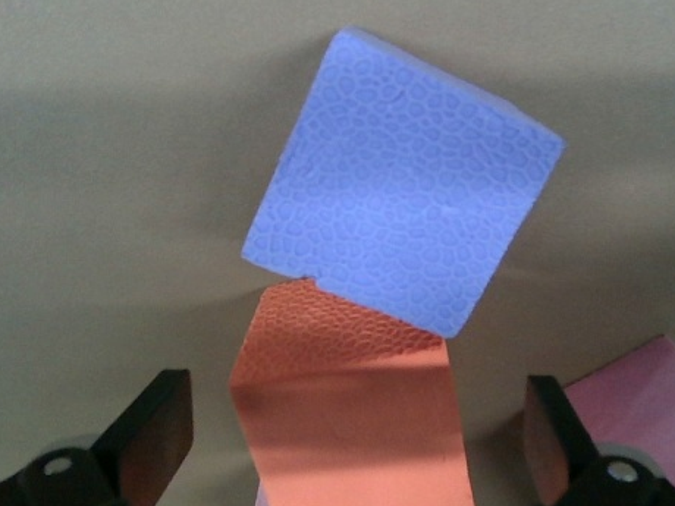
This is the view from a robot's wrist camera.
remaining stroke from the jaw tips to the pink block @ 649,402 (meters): 0.032
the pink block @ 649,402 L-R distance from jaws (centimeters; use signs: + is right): +9.9
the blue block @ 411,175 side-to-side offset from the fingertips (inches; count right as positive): +0.6
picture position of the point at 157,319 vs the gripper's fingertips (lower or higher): higher
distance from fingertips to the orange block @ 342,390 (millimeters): 16
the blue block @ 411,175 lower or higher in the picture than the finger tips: higher
